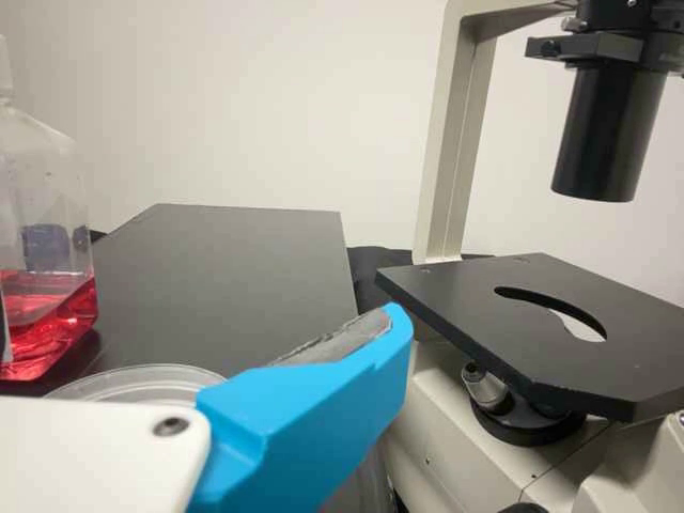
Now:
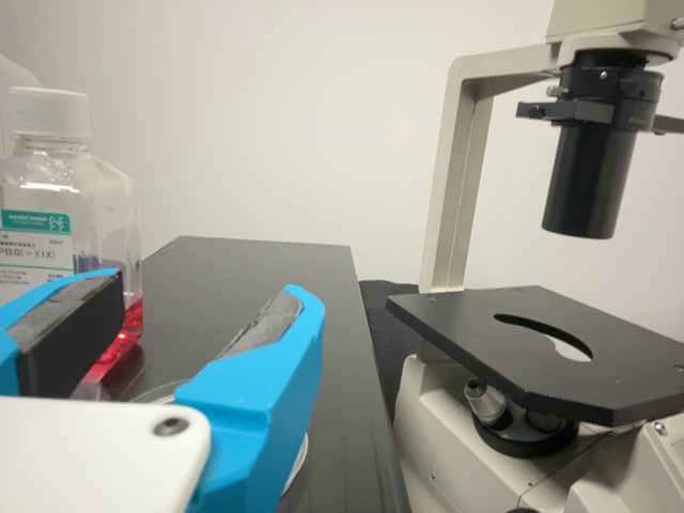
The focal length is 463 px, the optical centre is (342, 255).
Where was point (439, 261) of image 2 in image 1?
[435, 228]
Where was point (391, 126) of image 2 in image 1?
[385, 82]
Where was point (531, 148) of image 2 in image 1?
[534, 103]
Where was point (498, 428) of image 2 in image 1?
[498, 413]
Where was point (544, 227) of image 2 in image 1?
[554, 189]
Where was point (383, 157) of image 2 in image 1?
[376, 116]
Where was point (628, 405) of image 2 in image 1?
[652, 396]
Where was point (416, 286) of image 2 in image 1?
[409, 253]
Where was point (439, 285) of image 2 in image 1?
[435, 255]
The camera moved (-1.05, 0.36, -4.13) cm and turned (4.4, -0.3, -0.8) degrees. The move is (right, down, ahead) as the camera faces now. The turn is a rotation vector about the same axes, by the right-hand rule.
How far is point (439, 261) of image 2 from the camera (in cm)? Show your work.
In image 1: (435, 228)
Lens distortion: small
With the camera's turn undone = (435, 228) rotated by (-4.4, 0.3, 0.8) degrees = (438, 265)
Shift in y = 265 - 261 = 4 px, too small to triangulate
Depth by eye ≈ 45.7 cm
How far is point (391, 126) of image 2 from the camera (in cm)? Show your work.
In image 1: (385, 82)
Lens distortion: small
With the camera's turn undone = (385, 82) rotated by (-4.4, 0.3, 0.8) degrees = (388, 122)
Shift in y = 122 - 126 = -4 px, too small to triangulate
Depth by eye ≈ 105.3 cm
